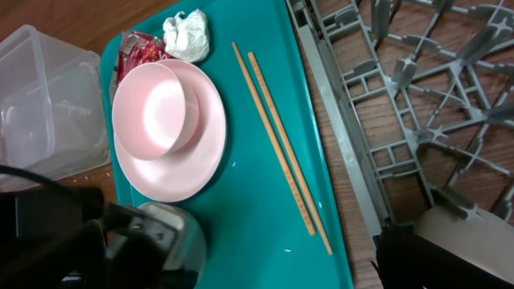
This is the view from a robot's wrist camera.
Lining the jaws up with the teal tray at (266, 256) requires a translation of 3.0cm to the right and 19.7cm down.
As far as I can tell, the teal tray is 33.1cm from the camera.
